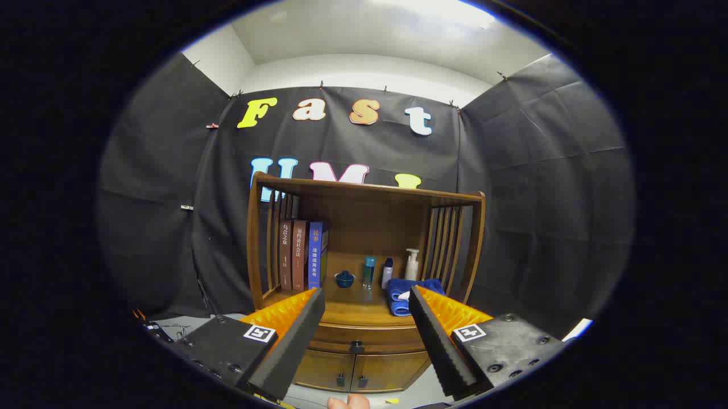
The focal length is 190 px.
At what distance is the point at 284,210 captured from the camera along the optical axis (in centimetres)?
55.8

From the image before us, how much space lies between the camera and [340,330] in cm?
36.4

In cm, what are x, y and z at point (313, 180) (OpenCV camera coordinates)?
(-12.0, -7.7, 38.4)

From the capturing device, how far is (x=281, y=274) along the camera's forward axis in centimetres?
51.9

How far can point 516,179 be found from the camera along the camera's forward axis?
71.8 cm

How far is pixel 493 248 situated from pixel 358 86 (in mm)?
1607

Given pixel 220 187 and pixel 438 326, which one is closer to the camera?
pixel 438 326

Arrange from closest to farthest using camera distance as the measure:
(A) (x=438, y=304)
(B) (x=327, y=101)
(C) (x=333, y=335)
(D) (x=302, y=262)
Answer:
(A) (x=438, y=304)
(C) (x=333, y=335)
(D) (x=302, y=262)
(B) (x=327, y=101)

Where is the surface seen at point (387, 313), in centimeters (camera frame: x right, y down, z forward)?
(5.3, 32.7, 45.0)

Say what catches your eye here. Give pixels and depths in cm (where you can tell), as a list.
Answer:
- square black-and-white marker [260,333]: 5.8 cm
- dark cap [389,262]: 63.3 cm
- wooden cabinet [364,267]

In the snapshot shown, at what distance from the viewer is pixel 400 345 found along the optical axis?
37.3 centimetres

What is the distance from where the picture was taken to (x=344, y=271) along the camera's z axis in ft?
2.07

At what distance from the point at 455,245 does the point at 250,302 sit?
4.713ft

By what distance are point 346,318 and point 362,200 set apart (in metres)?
0.46

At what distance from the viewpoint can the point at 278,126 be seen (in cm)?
104.3

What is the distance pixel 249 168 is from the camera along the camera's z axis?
1.01 metres

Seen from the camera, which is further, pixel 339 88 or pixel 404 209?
pixel 339 88

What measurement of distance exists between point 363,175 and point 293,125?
2.073 ft
